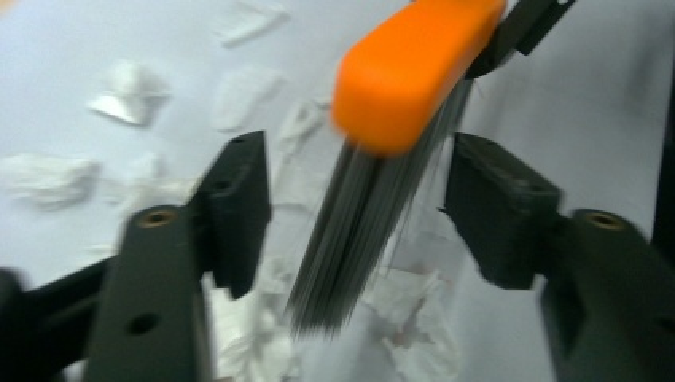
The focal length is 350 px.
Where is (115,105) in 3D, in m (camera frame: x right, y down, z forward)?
(-0.153, -0.059, 0.237)

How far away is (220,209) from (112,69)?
22.8 centimetres

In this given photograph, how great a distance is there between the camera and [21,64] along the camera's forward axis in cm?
26.4

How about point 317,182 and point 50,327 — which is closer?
point 50,327

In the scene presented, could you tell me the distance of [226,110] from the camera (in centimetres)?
23.4

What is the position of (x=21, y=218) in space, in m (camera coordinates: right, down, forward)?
(-0.197, 0.017, 0.214)

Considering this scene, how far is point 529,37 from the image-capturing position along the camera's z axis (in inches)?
4.94

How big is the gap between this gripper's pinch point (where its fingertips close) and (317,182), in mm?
103

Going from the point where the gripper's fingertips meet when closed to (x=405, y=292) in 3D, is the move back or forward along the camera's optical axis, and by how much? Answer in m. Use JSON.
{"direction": "forward", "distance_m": 0.075}

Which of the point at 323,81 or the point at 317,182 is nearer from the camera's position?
the point at 317,182

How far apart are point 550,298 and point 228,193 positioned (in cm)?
7.3

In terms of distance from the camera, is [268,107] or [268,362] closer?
[268,362]

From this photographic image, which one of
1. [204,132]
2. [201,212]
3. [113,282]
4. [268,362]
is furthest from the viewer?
[204,132]

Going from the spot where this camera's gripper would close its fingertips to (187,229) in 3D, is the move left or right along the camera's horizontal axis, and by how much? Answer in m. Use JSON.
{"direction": "left", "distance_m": 0.037}

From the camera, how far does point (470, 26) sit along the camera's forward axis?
0.351ft

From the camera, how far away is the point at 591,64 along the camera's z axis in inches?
9.11

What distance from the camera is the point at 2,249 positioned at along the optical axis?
0.21m

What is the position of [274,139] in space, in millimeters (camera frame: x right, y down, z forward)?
(-41, -34, 224)

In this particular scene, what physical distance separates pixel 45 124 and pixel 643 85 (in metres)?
0.41

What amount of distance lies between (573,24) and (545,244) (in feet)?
0.81

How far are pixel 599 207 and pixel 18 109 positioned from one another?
0.39 meters

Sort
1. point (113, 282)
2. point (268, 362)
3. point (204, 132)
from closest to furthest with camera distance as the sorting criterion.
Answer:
point (113, 282) → point (268, 362) → point (204, 132)

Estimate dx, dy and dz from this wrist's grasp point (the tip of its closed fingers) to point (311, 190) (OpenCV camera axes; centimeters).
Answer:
(-2.1, 0.4, 10.0)

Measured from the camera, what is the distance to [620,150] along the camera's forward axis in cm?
20.6

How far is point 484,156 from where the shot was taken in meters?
0.09

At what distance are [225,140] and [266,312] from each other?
113 millimetres

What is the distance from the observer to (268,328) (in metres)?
0.17
